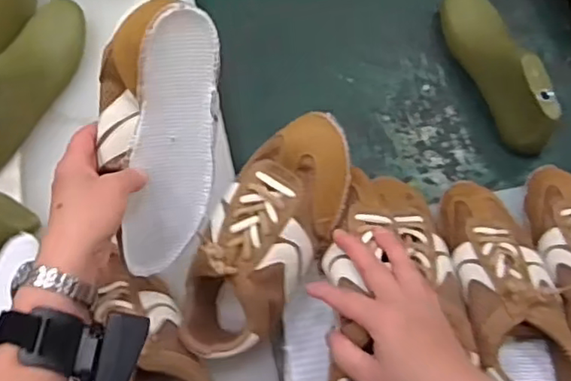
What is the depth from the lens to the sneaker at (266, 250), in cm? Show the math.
Opposite edges: (335, 119), (194, 353)
True size parallel to the image plane ≈ 22.7 cm
Size in pixels = √((335 − 194)² + (353 − 119)²) = 273 px
Focal length ≈ 600 px
Distance from the camera = focal length × true size / size in pixels = 600 × 22.7 / 273 = 49.9 cm
